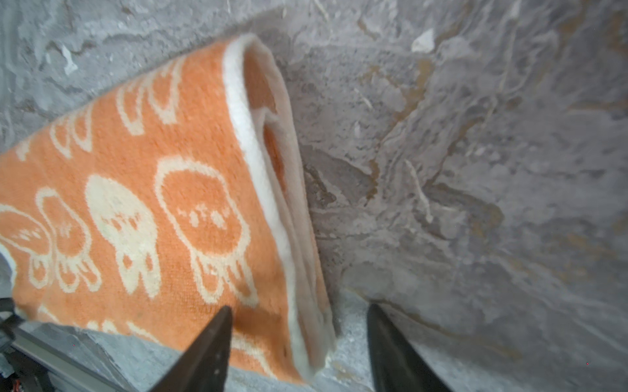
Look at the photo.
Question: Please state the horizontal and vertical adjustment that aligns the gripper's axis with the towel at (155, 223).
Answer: left: 2.5 inches, then up: 1.2 inches

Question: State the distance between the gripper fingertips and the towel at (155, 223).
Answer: 2.9 inches

